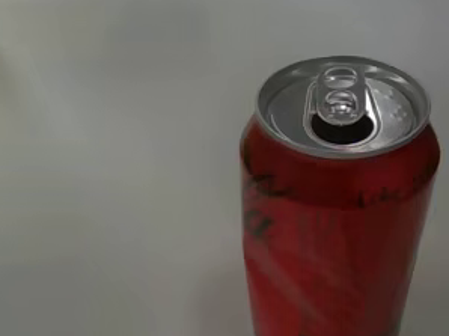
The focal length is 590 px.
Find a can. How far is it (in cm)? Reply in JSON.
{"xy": [339, 228], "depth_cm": 18.5}
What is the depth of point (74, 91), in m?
0.43
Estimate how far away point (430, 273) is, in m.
0.29
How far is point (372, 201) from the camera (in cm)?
17.9
